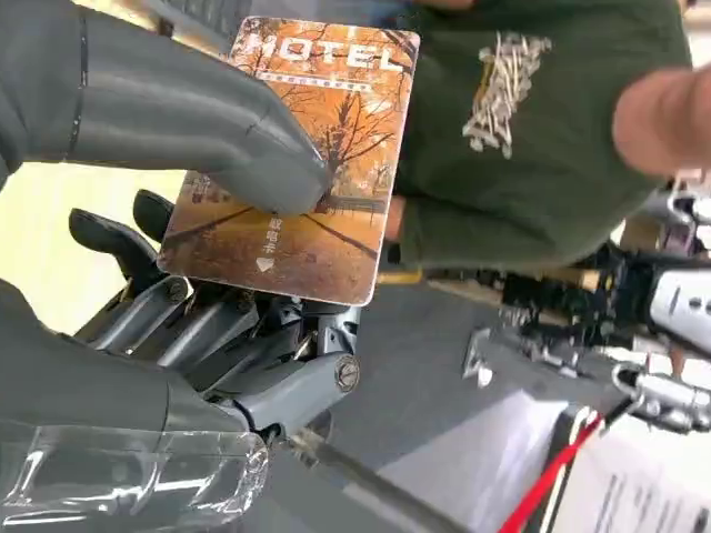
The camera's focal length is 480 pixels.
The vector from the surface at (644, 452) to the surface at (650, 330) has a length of 4.90 m.
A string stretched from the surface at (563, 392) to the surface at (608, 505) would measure 3.76 m.
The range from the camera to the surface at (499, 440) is 4.54 m.
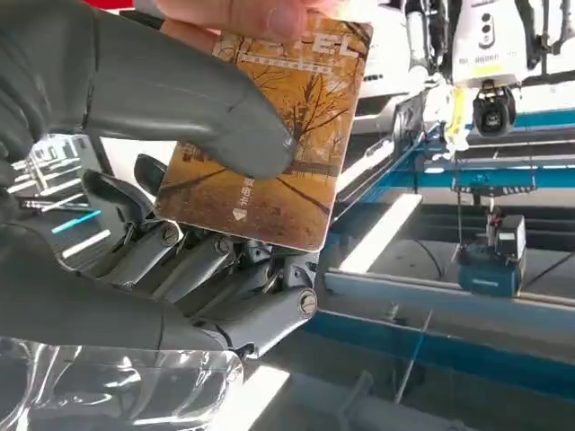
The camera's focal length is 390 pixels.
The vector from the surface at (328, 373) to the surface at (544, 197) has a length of 2.22 m.
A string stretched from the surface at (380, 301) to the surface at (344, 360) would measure 0.46 m.
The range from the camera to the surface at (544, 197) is 3.02 m.
